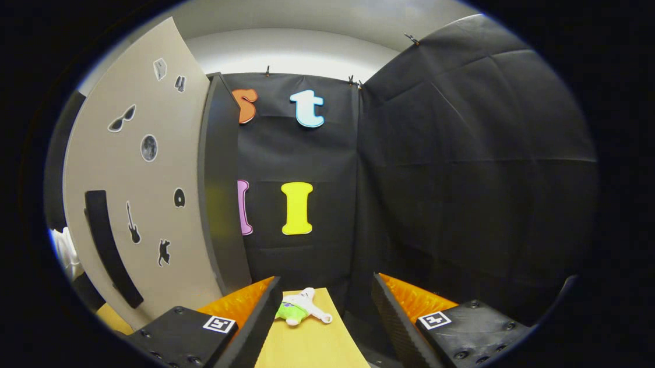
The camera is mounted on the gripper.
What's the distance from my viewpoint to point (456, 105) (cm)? 42.8 cm
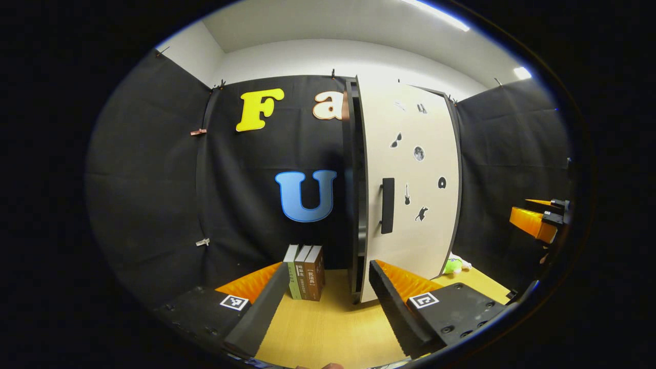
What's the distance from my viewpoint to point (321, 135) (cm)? 89.7 cm
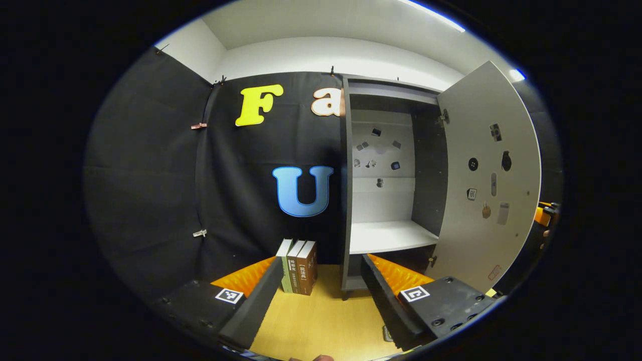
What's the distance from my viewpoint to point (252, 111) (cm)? 83.9 cm
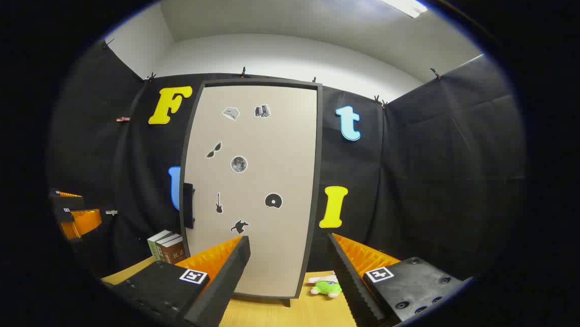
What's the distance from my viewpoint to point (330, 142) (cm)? 99.3 cm
